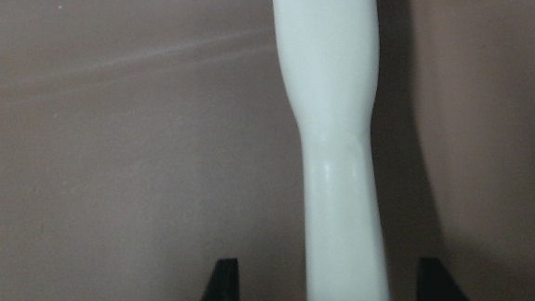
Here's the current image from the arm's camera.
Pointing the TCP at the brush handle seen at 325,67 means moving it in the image up.
